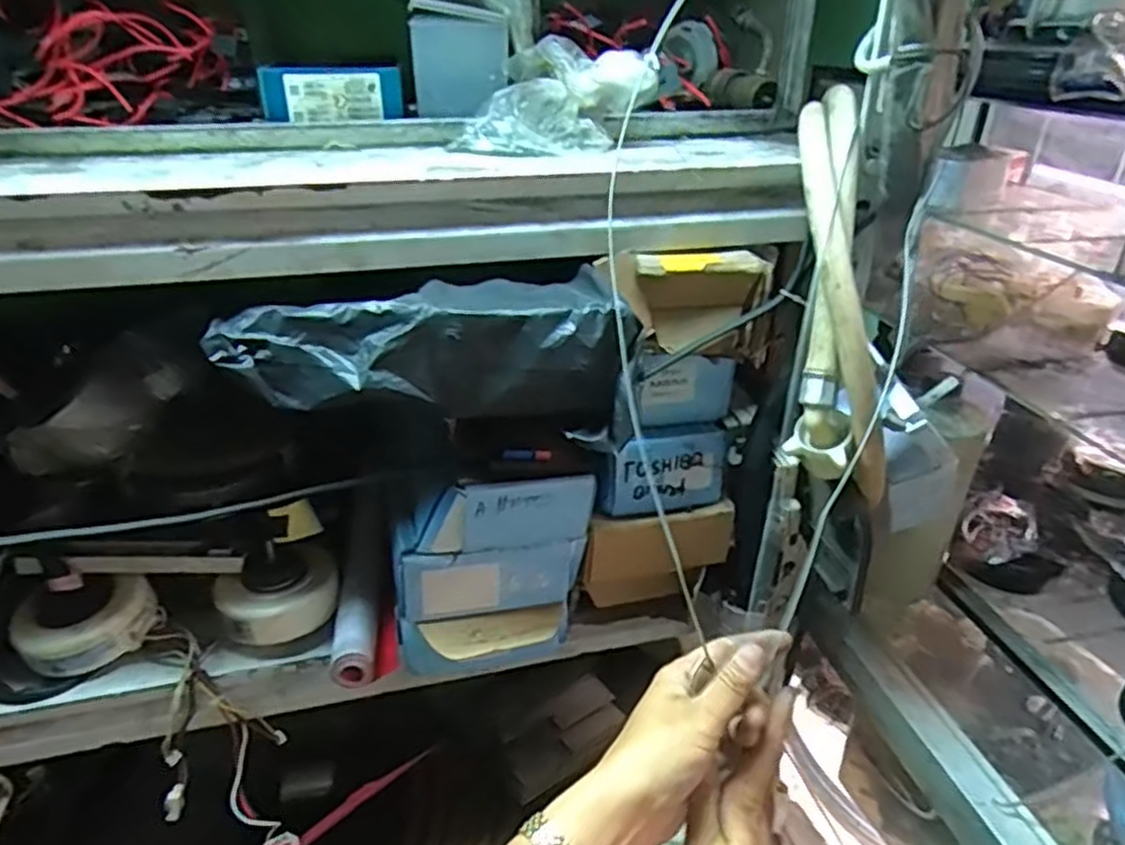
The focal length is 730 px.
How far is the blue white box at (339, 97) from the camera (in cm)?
52.9
